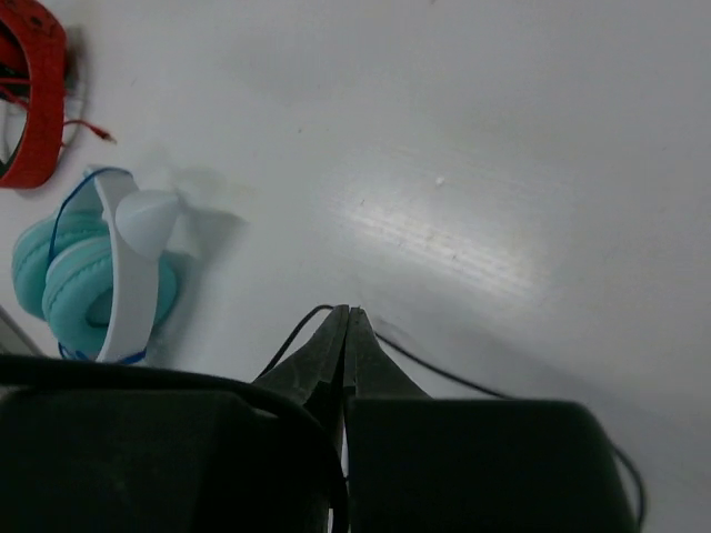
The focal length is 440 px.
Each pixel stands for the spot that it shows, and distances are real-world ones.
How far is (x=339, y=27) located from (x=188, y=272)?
20.7 cm

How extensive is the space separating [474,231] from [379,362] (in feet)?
0.50

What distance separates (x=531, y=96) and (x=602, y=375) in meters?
0.14

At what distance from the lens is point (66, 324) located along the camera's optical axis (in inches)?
11.20

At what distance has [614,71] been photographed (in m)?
0.21

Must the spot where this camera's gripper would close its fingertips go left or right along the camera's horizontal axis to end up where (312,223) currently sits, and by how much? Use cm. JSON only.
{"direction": "left", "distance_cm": 2.8}

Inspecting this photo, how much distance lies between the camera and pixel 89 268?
0.28m

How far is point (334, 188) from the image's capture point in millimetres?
276

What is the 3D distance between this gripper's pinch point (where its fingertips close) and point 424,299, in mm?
99

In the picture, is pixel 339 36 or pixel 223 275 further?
pixel 223 275

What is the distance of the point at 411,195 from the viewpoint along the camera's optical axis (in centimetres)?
25.0

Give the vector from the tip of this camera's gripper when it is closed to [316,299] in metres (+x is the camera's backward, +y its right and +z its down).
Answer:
(-0.126, -0.025, 0.003)

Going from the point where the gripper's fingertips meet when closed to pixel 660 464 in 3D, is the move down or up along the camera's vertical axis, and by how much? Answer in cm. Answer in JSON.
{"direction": "down", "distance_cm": 6.7}

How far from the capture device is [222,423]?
3.3 cm

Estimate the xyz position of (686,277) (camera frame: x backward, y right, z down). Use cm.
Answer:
(-18.6, 13.8, 0.6)

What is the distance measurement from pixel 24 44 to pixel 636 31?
1.556ft

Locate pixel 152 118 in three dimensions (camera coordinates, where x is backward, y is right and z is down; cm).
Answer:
(-37.3, -18.3, -12.5)

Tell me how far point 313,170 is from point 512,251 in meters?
0.14

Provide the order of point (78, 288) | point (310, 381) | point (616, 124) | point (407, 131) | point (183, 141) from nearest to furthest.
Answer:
point (310, 381) < point (616, 124) < point (407, 131) < point (78, 288) < point (183, 141)

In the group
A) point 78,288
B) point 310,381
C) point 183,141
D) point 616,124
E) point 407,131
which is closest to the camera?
point 310,381

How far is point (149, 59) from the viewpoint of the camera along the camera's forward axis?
15.10 inches

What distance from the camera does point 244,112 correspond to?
0.32 m

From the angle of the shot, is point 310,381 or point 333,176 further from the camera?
point 333,176

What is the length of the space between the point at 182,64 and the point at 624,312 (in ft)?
1.21

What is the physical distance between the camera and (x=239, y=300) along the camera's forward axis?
305 mm

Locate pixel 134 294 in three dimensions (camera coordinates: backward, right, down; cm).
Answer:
(-28.9, -15.3, 2.1)

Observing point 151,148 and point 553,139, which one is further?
point 151,148
